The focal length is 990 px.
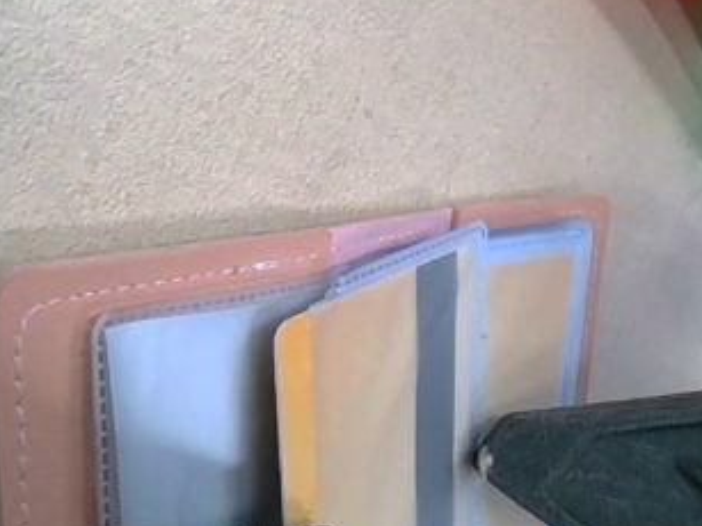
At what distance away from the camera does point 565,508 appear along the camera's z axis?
177 mm

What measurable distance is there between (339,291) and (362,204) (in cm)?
2.0

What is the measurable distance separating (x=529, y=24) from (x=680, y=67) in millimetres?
89

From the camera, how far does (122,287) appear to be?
121mm

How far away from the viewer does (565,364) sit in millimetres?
212

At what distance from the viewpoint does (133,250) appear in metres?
0.125

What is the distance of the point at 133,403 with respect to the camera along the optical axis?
124mm

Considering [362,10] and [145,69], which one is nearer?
[145,69]

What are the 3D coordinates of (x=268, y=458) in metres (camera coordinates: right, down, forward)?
(-0.012, 0.029, 0.146)

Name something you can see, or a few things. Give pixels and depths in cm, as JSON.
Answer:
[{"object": "gold credit card", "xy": [362, 426], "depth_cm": 15.8}]

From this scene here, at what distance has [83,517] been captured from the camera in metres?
0.120

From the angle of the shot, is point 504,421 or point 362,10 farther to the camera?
point 504,421

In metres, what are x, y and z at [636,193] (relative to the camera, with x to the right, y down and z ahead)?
(0.075, -0.018, 0.263)

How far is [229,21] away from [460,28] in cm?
5.9

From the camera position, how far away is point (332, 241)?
15.3cm

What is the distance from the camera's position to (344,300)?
0.151 metres

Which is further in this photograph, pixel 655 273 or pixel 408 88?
pixel 655 273

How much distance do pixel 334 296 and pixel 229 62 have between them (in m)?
0.037
